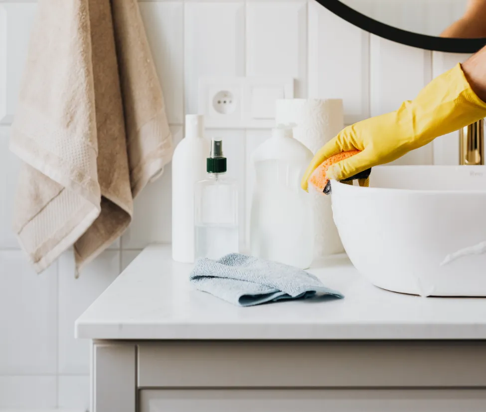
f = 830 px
Between the white light switch plate and the sponge held in gloved hand seen at (323,169), the nearer to the camera turns out to be the sponge held in gloved hand.
The distance between the lens and the clear spray bottle seen at (216,209) is 4 feet.
Of the gray microfiber cloth seen at (255,280) and the paper towel roll seen at (314,138), the camera is closer to the gray microfiber cloth.
